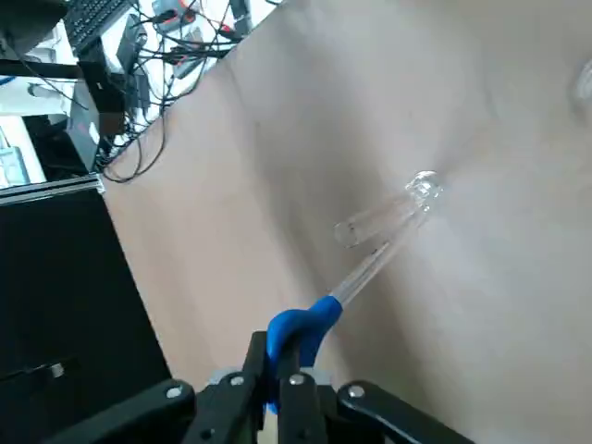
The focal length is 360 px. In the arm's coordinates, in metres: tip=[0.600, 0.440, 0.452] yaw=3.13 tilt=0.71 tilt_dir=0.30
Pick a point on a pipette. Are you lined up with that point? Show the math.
Pipette: pixel (305, 326)
Where the gripper would land if lowered vertically: (342, 300)
Gap right in the image ~ 0.008 m, ignoring height (the point only appears left of the landing spot because of the viewpoint)
Gap up in the image ~ 0.009 m, ignoring height (the point only appears below the landing spot because of the viewpoint)
Image right, in the arm's axes = (cos(yaw), sin(yaw)) = (cos(3.13), sin(3.13)) = (-1.000, 0.012)
Image up, in the arm's axes = (-sin(yaw), cos(yaw)) = (-0.012, -1.000)
Move = gap right * image right + gap up * image up = 0.008 * (-1.000, 0.012) + 0.009 * (-0.012, -1.000) = (-0.008, -0.009) m
Target = tip + move = (0.600, 0.440) + (-0.008, -0.009) = (0.592, 0.431) m
Distance to move = sqrt((-0.008)**2 + (-0.009)**2) = 0.012 m
Lined up (within 0.02 m)? 0.012 < 0.02, so yes
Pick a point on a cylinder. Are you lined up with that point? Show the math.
Cylinder: pixel (388, 213)
Where the gripper would land if lowered vertically: (342, 300)
Gap right in the image ~ -0.097 m, ignoring height (the point only appears right of the landing spot because of the viewpoint)
Gap up in the image ~ -0.029 m, ignoring height (the point only appears above the landing spot because of the viewpoint)
Image right, in the arm's axes = (cos(yaw), sin(yaw)) = (cos(3.13), sin(3.13)) = (-1.000, 0.012)
Image up, in the arm's axes = (-sin(yaw), cos(yaw)) = (-0.012, -1.000)
Move = gap right * image right + gap up * image up = -0.097 * (-1.000, 0.012) + (-0.029) * (-0.012, -1.000) = (0.097, 0.028) m
Target = tip + move = (0.600, 0.440) + (0.097, 0.028) = (0.697, 0.468) m
Distance to move = sqrt(0.097**2 + 0.028**2) = 0.101 m
Lined up (within 0.02 m)? 0.101 >= 0.02, so no
